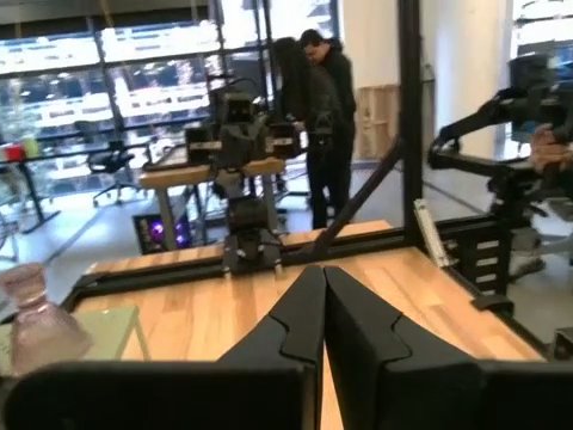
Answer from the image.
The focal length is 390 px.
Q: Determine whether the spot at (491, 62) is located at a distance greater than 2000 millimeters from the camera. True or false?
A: true
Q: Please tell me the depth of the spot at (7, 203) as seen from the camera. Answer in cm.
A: 455.5
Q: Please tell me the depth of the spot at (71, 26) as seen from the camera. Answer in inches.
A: 163.5
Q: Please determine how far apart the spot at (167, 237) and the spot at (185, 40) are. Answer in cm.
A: 274.4
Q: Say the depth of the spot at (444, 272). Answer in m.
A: 0.757
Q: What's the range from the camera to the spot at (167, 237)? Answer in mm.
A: 2252
